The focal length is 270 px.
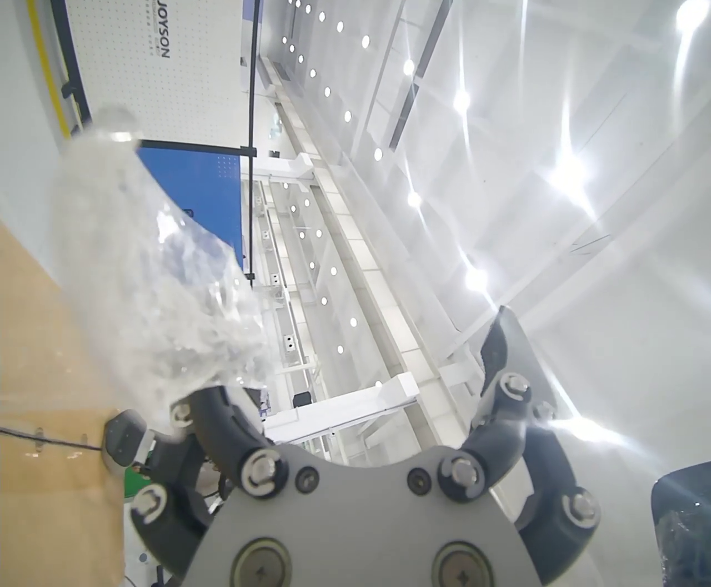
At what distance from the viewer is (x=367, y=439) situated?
5.998m

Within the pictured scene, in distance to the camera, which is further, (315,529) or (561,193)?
(561,193)

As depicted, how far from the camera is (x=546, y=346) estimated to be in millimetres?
3749

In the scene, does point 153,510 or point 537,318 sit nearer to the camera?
point 153,510

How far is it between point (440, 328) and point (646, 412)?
2.947 metres

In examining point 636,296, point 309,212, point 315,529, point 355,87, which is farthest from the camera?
point 309,212

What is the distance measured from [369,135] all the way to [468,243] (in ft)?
12.215

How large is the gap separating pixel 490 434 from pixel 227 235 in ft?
9.550

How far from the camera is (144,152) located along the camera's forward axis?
1.821 meters

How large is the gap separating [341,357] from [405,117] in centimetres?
568.2

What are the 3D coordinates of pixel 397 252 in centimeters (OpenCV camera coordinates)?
(73.9, -87.3, 565.4)

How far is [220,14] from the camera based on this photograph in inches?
56.37

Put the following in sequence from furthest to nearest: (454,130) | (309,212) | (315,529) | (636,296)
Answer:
(309,212) > (454,130) > (636,296) > (315,529)

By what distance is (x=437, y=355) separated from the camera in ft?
16.597

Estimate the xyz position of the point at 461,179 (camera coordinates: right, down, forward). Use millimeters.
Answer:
(1704, -1956, 4540)

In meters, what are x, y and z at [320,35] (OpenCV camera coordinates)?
(-1.209, -7.250, 7.085)

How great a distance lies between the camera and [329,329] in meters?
7.162

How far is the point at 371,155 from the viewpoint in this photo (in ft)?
20.378

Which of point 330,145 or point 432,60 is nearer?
point 432,60

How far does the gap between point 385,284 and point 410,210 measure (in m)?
1.645

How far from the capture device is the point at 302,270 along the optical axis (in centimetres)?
772.5

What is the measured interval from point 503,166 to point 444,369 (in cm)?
348.0

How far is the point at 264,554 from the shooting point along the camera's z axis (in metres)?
0.047
